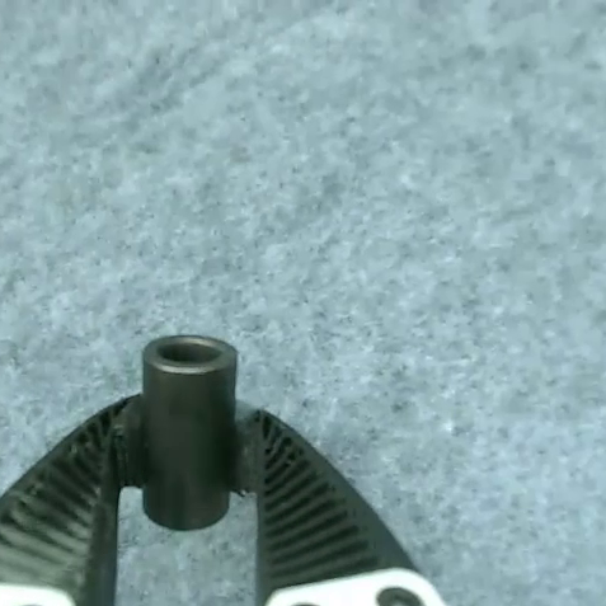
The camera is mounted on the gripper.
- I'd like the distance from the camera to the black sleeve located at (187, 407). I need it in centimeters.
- 10.4cm
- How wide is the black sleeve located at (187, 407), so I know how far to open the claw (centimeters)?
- 1.9cm
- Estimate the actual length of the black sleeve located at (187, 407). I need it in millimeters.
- 39mm
